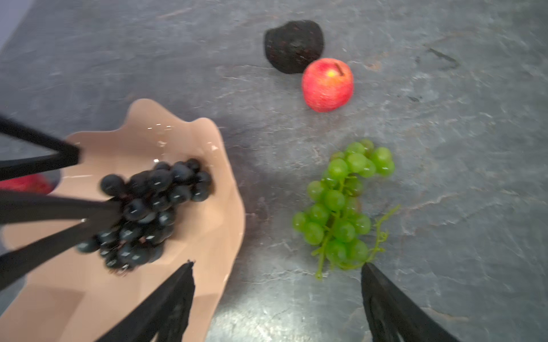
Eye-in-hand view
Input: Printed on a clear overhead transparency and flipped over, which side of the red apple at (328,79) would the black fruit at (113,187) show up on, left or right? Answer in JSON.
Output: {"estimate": "right"}
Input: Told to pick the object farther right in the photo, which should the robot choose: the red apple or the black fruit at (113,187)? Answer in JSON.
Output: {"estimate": "the red apple"}
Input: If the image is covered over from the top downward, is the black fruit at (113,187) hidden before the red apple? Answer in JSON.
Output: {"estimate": "no"}
